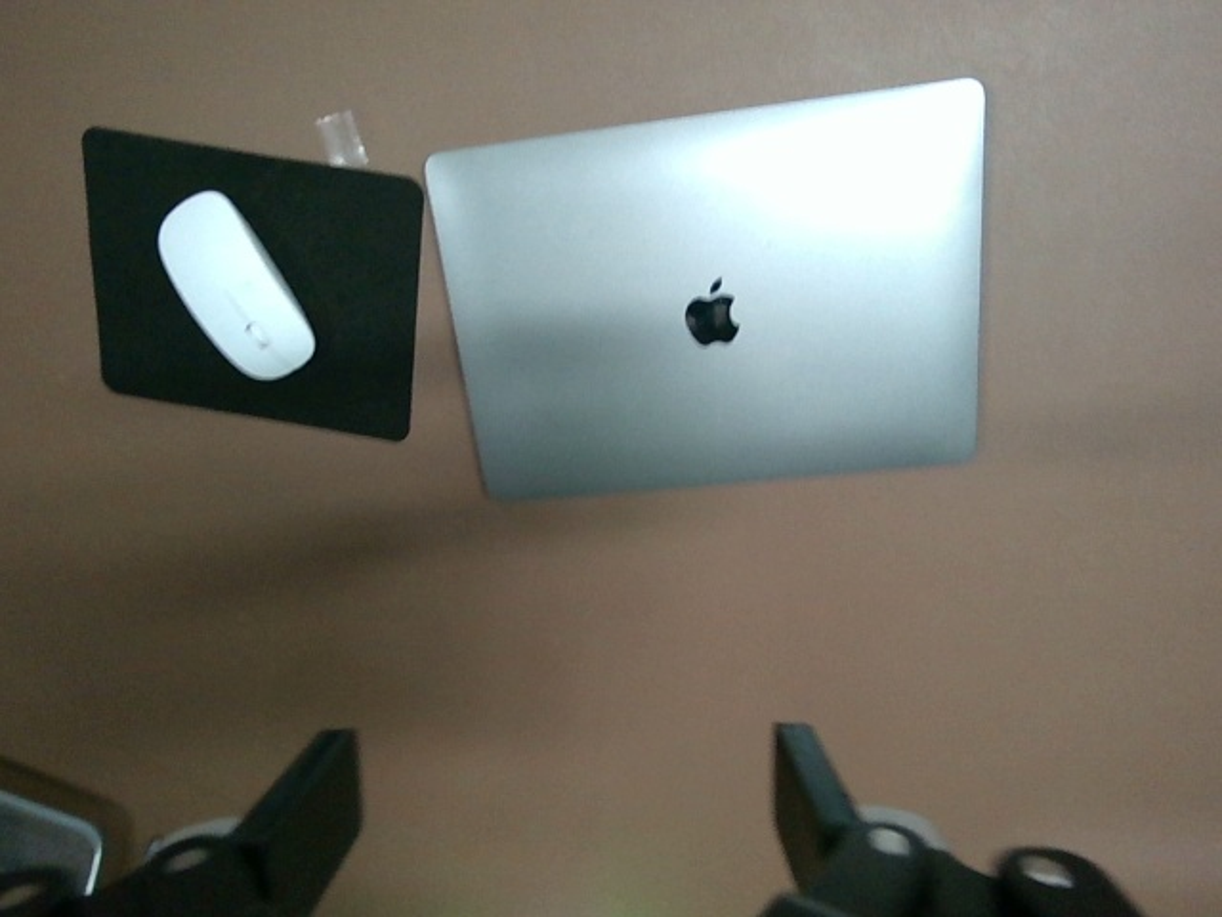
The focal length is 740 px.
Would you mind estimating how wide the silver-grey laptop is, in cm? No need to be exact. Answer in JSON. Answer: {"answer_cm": 21}
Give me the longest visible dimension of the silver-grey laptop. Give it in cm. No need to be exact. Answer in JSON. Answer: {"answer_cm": 30}
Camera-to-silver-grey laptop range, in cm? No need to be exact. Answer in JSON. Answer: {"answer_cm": 43}
